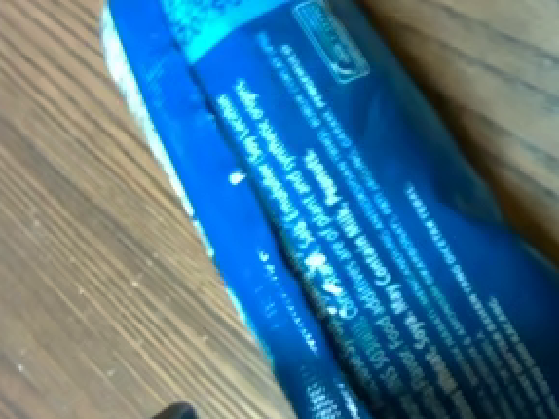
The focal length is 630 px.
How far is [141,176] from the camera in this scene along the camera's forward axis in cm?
17.3

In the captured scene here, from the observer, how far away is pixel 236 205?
0.324 feet

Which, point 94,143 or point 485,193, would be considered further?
point 94,143

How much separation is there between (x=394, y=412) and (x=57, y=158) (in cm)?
14.2

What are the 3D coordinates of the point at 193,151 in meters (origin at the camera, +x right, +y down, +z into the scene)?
(-0.013, -0.009, 0.104)

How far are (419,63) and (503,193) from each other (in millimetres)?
28

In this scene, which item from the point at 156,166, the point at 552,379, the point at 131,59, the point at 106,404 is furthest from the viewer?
the point at 106,404

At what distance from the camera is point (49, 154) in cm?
19.8

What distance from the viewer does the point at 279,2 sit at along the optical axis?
0.100 m

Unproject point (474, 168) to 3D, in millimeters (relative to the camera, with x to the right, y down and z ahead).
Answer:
(35, -7, 110)

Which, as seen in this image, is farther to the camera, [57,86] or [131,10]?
[57,86]

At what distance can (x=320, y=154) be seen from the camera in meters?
0.094

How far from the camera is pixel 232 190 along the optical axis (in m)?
0.099

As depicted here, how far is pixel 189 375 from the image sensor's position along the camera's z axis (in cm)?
18.0

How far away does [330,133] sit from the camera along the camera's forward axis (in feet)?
0.310

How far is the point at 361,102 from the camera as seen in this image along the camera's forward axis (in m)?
0.095

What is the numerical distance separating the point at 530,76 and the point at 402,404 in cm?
5.7

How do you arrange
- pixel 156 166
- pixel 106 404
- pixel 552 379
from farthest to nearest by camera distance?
pixel 106 404 → pixel 156 166 → pixel 552 379

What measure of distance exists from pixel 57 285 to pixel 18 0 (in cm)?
8.5

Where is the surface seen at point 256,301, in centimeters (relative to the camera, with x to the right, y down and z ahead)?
(-0.3, 1.4, 9.8)

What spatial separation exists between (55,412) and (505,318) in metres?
0.191

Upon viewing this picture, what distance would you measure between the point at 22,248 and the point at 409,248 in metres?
0.166

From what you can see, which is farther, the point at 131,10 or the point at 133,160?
the point at 133,160
